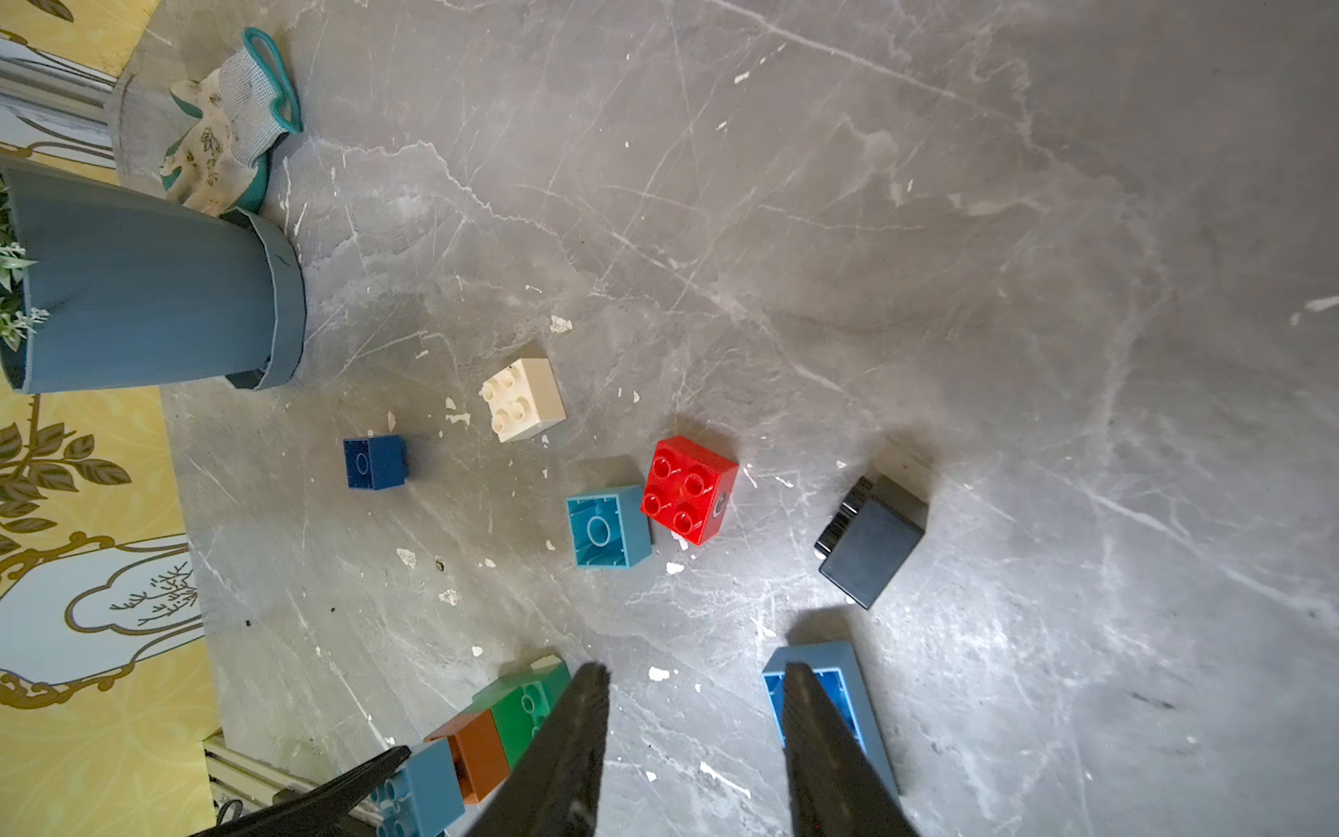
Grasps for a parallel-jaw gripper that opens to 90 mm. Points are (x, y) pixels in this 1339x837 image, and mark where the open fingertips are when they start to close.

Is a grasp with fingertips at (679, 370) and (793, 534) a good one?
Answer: No

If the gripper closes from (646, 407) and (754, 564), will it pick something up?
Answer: Yes

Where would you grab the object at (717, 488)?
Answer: [[660, 429], [728, 545]]

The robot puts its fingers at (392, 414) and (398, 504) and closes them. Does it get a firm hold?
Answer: Yes

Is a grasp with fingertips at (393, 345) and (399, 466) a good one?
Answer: No

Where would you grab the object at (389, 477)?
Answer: [[378, 418], [391, 501]]

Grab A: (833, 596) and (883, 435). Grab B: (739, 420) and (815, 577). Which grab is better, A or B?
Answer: A

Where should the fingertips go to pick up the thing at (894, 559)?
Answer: [[818, 483], [933, 568]]

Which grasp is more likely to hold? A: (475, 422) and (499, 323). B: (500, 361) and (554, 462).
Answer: B

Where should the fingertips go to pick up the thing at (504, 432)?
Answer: [[508, 340], [550, 472]]

